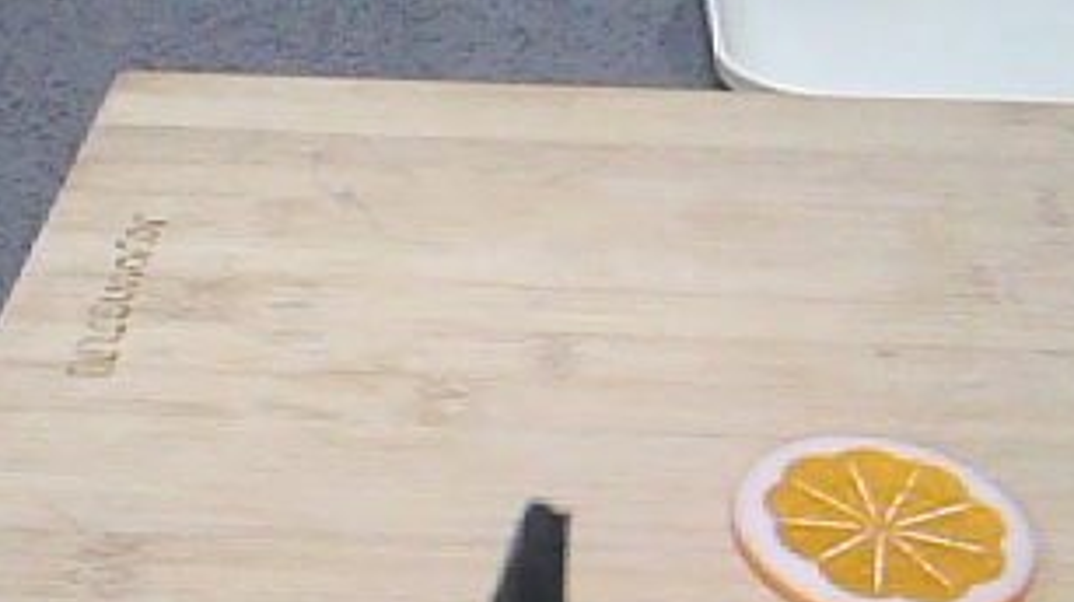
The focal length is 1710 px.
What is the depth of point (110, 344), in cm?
39.2
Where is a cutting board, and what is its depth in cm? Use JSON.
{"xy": [323, 320], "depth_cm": 40.2}
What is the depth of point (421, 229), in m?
0.437
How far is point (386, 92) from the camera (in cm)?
50.0
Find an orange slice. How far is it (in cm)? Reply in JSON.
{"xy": [883, 533], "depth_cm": 33.7}
